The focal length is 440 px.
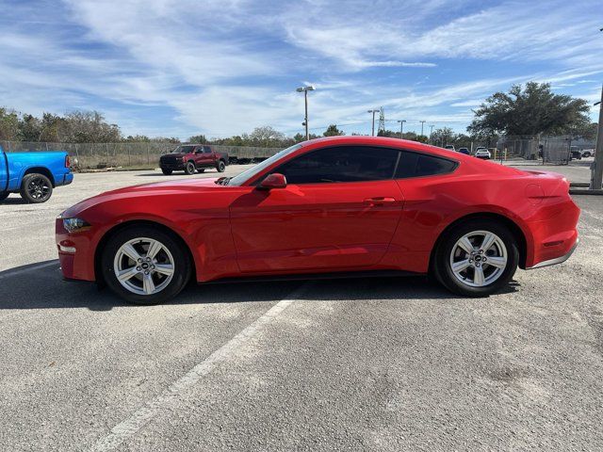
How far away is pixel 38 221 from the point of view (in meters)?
8.63

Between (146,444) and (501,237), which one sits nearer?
(146,444)

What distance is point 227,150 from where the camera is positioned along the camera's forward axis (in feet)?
178

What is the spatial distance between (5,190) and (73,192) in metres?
3.73

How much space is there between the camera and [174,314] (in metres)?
3.80

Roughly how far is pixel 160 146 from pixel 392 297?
44002mm

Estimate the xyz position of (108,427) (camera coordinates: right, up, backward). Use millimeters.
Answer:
(-1025, -1070, -2314)

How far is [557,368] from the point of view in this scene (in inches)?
112

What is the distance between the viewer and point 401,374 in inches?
110

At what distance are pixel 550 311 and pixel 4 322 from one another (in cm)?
469

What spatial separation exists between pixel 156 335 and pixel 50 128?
57347 millimetres

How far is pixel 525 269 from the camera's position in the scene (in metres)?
4.53

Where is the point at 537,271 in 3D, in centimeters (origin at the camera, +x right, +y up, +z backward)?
(269, -52, -496)

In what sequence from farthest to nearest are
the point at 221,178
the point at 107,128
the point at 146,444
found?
the point at 107,128, the point at 221,178, the point at 146,444

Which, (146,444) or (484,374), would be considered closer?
(146,444)

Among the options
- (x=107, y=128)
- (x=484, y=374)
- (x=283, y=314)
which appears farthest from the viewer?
(x=107, y=128)

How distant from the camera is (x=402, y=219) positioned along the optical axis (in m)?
3.97

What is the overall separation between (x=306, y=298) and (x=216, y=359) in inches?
51.3

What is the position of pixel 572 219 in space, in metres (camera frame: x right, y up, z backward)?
(2.63, 0.06, -4.22)

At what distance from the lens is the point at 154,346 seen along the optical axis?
3.23 metres

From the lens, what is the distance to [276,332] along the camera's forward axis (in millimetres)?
3406

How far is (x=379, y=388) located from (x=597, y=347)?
1715 millimetres

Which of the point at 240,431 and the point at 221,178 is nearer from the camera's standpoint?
the point at 240,431
